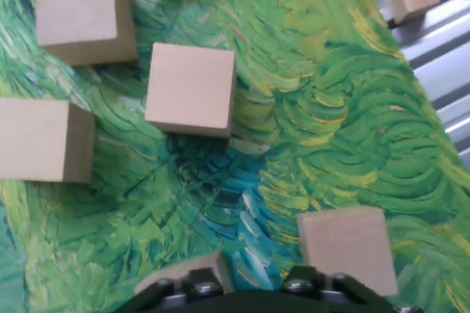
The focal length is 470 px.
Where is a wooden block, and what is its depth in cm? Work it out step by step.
Pixel: (345, 245)
Endpoints: (305, 259), (390, 249)
Size in the image = sqrt((390 - 305)^2 + (259 - 249)^2) = 86 px
Actual size ≈ 5.9 cm
Distance = focal length * actual size / size in the image = 470 * 5.9 / 86 = 32.2 cm
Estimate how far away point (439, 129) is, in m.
0.400
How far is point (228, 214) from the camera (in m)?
0.389
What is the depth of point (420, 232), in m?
0.390
